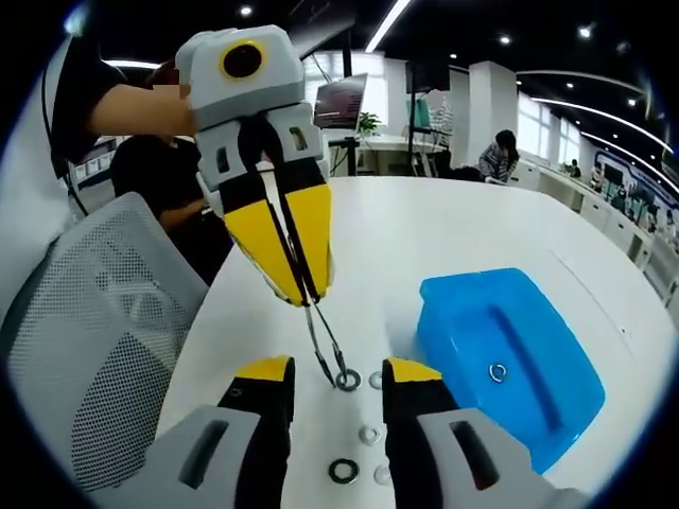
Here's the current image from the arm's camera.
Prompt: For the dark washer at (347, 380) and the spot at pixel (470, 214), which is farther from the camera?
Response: the spot at pixel (470, 214)

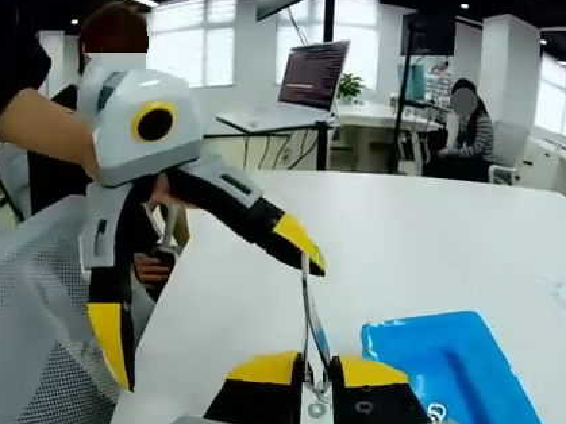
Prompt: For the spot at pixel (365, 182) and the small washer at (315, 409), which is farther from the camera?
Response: the spot at pixel (365, 182)

